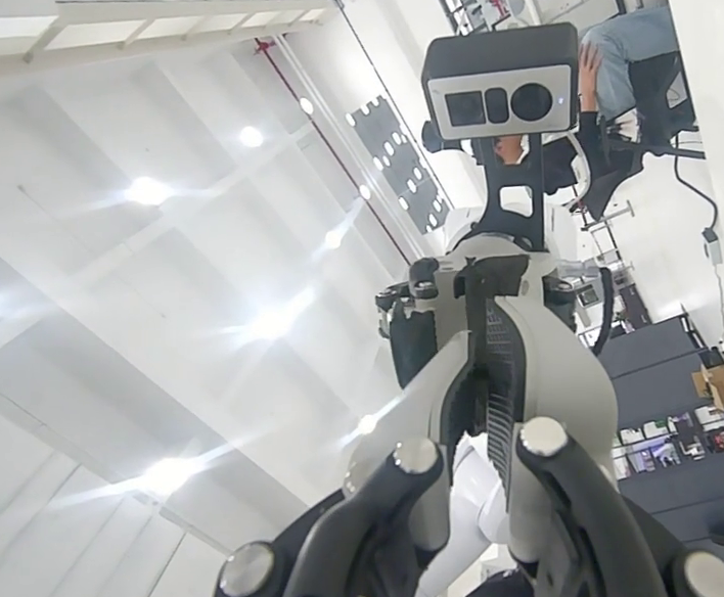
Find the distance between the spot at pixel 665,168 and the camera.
335 centimeters.
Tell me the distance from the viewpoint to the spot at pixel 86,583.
473 centimeters.
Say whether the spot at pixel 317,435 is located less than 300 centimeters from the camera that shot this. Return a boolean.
False
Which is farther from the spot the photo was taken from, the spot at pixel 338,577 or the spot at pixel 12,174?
The spot at pixel 12,174.
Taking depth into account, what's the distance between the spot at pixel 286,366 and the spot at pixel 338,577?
630 centimeters.
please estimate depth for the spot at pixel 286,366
625 centimeters.
